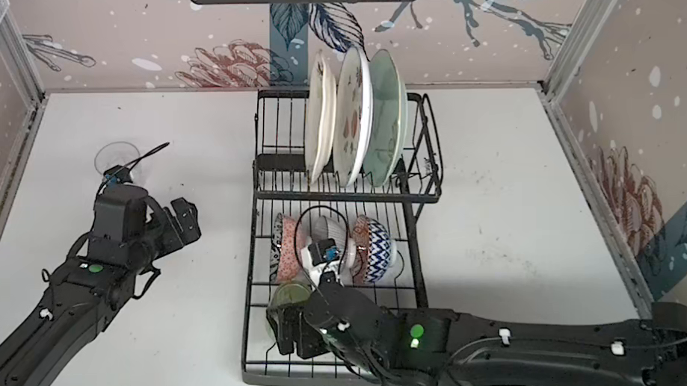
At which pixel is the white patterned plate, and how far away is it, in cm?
(356, 145), 69.2 cm
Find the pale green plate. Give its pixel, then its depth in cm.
(384, 152), 69.2 cm
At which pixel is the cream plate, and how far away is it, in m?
(320, 130), 0.696 m
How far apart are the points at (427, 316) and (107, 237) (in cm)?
38.3
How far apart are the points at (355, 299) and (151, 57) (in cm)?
79.9
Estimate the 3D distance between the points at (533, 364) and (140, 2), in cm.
91.9
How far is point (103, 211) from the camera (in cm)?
65.5
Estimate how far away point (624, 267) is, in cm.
99.5
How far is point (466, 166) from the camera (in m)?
1.092
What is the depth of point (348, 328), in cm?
57.9
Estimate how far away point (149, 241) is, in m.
0.745
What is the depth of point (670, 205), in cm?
91.1
